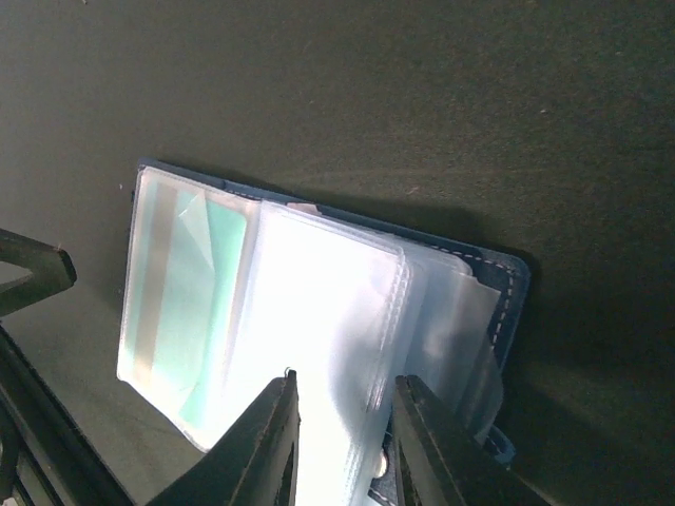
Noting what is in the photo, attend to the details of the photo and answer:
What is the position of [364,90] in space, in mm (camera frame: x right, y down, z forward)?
(9, -47, 118)

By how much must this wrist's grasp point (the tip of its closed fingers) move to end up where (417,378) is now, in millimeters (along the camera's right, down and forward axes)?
(15, -7, -8)

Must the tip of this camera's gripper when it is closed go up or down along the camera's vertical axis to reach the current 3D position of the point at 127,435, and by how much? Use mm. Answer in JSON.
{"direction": "down", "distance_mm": 54}

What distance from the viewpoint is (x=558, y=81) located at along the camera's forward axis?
91mm

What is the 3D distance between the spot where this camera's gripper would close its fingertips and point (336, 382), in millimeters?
10

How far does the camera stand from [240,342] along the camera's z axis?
13.2 cm

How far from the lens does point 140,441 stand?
0.190m

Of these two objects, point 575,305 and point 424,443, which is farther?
point 575,305

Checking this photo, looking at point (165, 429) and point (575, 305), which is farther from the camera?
point (165, 429)

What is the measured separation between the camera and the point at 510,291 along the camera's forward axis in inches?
3.79

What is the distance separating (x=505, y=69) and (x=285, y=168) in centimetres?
7.0

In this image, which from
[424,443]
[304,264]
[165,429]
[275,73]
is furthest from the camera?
[165,429]

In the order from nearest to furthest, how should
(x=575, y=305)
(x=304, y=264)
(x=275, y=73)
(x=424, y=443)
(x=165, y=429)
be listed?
(x=424, y=443) → (x=575, y=305) → (x=304, y=264) → (x=275, y=73) → (x=165, y=429)

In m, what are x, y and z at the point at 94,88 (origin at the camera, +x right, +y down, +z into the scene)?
(-0.119, -0.083, 0.204)

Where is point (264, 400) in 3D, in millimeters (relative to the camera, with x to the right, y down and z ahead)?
(-13, 28, 78)

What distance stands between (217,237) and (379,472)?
8.6 centimetres

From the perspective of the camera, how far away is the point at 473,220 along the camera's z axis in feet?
0.335

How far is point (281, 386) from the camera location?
0.084 meters

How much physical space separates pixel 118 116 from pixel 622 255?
204mm

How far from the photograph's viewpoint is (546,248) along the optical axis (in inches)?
3.66

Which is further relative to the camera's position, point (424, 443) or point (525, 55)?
point (525, 55)

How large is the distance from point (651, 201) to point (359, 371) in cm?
7.3

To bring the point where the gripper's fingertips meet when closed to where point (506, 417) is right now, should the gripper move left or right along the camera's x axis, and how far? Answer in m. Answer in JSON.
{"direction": "right", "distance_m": 0.039}

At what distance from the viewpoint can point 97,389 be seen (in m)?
0.212

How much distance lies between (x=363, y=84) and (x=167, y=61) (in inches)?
3.87

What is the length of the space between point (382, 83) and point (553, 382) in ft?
0.288

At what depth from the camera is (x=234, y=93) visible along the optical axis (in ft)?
0.485
